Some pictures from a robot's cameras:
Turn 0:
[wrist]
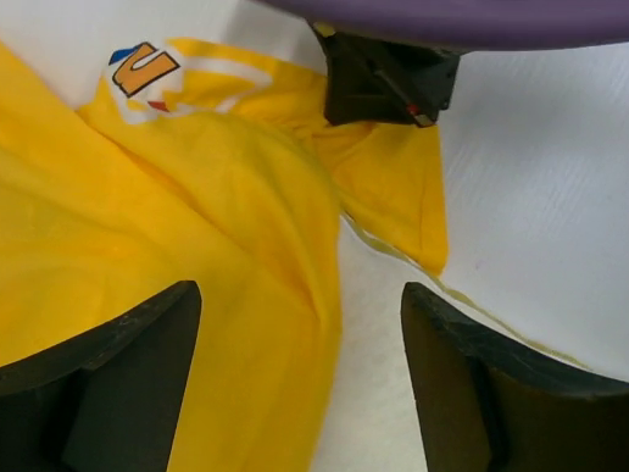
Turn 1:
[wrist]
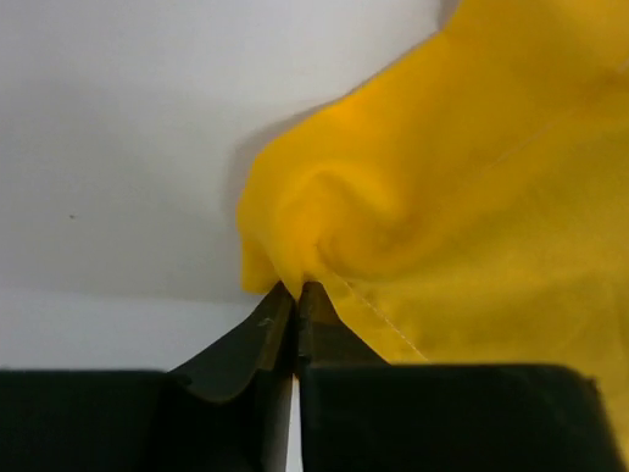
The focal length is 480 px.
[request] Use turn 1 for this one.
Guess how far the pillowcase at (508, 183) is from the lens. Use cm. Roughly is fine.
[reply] 14 cm
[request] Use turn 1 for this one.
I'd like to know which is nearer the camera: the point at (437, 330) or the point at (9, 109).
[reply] The point at (9, 109)
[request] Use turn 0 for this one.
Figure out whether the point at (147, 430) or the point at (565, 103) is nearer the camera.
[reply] The point at (147, 430)
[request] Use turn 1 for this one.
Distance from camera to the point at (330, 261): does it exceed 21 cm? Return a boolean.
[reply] False
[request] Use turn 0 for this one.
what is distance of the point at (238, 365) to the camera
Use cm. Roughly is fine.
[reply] 29 cm
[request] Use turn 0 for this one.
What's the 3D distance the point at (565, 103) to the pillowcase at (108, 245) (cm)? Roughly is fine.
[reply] 34 cm
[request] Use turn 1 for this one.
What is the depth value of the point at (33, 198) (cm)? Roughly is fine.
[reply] 14 cm
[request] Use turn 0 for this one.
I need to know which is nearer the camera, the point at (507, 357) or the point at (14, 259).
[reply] The point at (507, 357)
